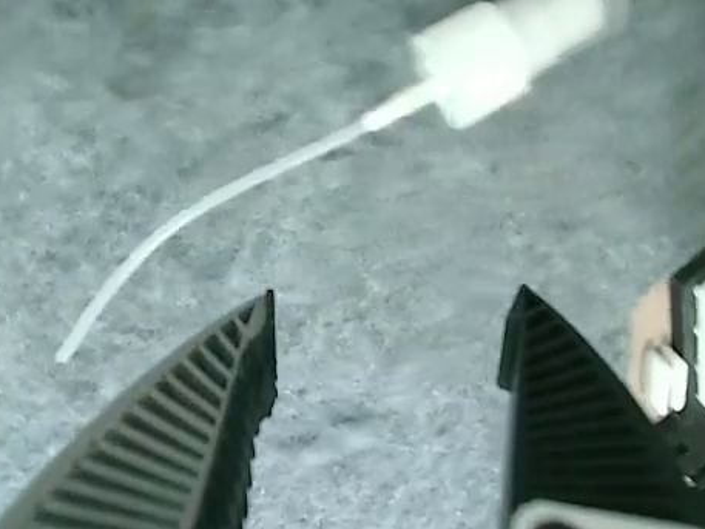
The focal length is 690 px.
(1) Pixel (460, 91) — depth?
A. 16 cm
B. 4 cm
C. 8 cm
D. 30 cm
Solution: A
(2) What's the depth to pixel (653, 130)?
A. 11 cm
B. 32 cm
C. 19 cm
Solution: C
(3) So how far away from us is pixel (80, 290) in this picture?
A. 17 cm
B. 4 cm
C. 38 cm
D. 8 cm
Solution: A
